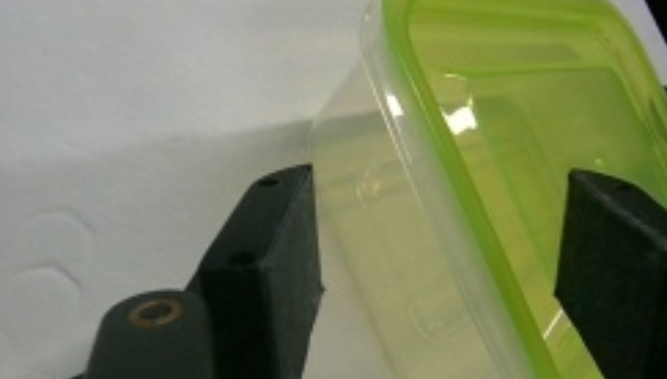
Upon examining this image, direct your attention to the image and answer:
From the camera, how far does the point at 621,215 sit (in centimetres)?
8.7

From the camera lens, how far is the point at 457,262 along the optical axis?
0.114m

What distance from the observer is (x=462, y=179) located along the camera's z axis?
0.115 metres

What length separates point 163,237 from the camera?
4.98 inches

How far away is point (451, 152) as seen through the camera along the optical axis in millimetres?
117

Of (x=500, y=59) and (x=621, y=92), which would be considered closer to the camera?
(x=500, y=59)

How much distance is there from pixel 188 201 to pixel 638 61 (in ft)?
0.552

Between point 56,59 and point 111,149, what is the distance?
0.069 feet

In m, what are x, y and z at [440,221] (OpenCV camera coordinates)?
(0.021, 0.006, 0.117)

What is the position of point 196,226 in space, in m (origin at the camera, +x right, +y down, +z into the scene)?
(-0.029, 0.008, 0.132)

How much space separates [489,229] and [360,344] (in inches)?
2.04

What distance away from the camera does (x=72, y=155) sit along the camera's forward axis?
12.2cm

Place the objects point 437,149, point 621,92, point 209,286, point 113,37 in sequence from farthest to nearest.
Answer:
point 621,92 → point 113,37 → point 437,149 → point 209,286

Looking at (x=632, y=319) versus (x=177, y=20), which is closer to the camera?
(x=632, y=319)

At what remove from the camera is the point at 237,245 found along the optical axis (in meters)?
0.082

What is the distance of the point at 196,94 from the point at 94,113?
0.083 ft

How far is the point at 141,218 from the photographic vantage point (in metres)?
0.126

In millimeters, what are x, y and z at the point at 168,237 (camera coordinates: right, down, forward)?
(-34, 10, 127)

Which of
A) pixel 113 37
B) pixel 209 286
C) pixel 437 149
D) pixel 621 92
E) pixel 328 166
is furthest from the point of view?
pixel 621 92

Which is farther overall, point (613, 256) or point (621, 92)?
point (621, 92)

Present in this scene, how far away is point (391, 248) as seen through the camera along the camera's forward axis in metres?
0.156

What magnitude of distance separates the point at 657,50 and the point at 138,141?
0.416m

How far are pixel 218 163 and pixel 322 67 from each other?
53 millimetres
